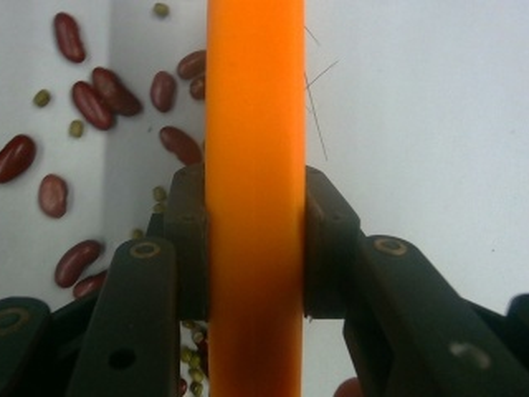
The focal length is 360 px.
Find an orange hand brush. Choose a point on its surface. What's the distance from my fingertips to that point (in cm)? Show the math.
Where the fingertips would meet: pixel (247, 226), depth ≈ 11.2 cm
Orange hand brush: pixel (255, 100), depth ≈ 6.8 cm
Ahead = object depth − fingertip depth = 6.8 − 11.2 = -4.4 cm
Right of the fingertips ≈ -0.2 cm
Down from the fingertips ≈ -2.7 cm
Straight-line distance = √(ahead² + right² + down²) = √((-4.4)² + (-0.2)² + (-2.7)²) = 5.2 cm
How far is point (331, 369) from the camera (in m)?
0.157
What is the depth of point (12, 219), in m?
0.105
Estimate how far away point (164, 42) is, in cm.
12.3
